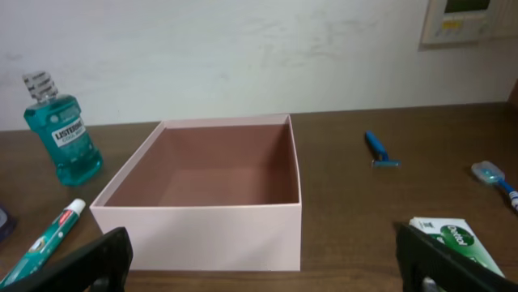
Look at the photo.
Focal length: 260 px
**In a list sorted by increasing x-coordinate, would an object exactly at the image centre come after or before the bottle at <53, 118>?**
After

**If this photo were mirrored horizontally, on which side of the bottle at <53, 118> would the gripper appear, right or left?**
Left

